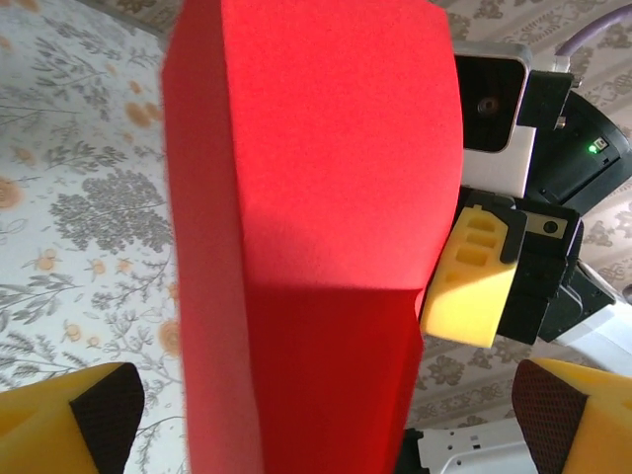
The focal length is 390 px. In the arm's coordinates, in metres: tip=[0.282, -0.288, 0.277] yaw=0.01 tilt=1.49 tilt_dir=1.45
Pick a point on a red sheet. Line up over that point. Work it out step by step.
Red sheet: pixel (283, 197)
Where the gripper would land: left of the picture
Error right in the picture ≈ -0.039 m, after correcting for the viewing angle (in raw pixels, the point is right of the landing spot)
Error up in the picture ≈ 0.017 m
Picture right, in the arm's axes = (cos(yaw), sin(yaw)) = (cos(0.01), sin(0.01)) = (1.000, 0.010)
Picture up, in the arm's axes = (-sin(yaw), cos(yaw)) = (-0.010, 1.000)
Move = error right × picture right + error up × picture up = -0.039 × (1.000, 0.010) + 0.017 × (-0.010, 1.000) = (-0.039, 0.017) m
Target = tip + move = (0.282, -0.288) + (-0.039, 0.017) = (0.243, -0.271) m
Length of the move = √((-0.039)² + 0.017²) = 0.043 m
Lined up before the move (within 0.02 m)? 0.043 ≥ 0.02, so no
